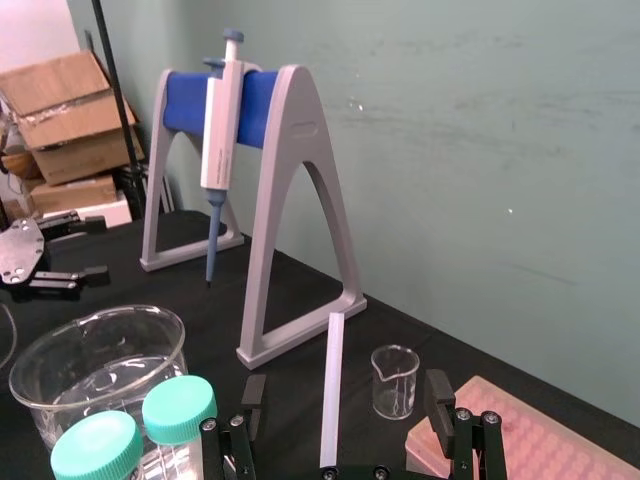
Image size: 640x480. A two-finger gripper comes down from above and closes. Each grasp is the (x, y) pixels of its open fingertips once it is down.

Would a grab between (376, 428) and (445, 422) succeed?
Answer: No

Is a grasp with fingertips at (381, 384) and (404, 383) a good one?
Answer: No

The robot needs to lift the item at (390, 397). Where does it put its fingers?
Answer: [[358, 383], [429, 391]]

